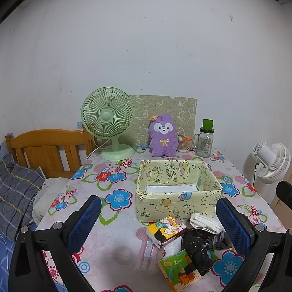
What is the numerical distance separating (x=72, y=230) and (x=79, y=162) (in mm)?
843

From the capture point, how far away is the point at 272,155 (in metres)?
0.578

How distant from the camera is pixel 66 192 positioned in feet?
1.273

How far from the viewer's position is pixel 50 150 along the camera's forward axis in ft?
2.564

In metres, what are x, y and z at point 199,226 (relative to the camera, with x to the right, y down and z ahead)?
(0.103, 0.157, 0.223)

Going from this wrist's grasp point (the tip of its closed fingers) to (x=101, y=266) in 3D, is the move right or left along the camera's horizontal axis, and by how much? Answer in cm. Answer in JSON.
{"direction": "left", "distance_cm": 10.6}

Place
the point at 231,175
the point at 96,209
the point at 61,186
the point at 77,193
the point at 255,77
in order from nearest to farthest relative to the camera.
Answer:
the point at 96,209 → the point at 77,193 → the point at 231,175 → the point at 61,186 → the point at 255,77

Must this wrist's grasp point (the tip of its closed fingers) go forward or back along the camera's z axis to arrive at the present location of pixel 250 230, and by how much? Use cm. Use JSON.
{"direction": "back", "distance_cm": 7.6}

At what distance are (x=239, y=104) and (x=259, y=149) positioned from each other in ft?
0.973

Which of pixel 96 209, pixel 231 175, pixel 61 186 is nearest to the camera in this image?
pixel 96 209

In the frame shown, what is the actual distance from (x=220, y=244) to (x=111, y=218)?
0.871ft

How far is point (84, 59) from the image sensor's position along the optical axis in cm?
61.4

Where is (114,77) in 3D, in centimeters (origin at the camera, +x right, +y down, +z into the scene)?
(-17.4, -36.7, 65.9)

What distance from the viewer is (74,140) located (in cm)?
74.9

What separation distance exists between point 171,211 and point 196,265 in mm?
136

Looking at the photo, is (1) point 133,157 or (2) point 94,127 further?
(1) point 133,157

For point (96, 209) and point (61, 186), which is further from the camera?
point (61, 186)

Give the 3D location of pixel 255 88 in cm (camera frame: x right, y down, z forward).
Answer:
(68.5, -39.2, 62.4)

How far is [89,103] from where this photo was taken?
19.32 inches

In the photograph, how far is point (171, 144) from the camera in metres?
0.643

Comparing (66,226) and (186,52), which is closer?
(66,226)

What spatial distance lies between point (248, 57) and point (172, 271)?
3.483 ft

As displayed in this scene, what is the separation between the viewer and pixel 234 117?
70.6 cm

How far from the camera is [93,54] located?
0.608m

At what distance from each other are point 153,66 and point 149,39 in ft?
0.559

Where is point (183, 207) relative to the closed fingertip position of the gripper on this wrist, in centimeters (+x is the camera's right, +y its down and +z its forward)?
(7.0, 8.9, 14.7)

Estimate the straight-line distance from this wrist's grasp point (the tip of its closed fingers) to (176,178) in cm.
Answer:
30.2
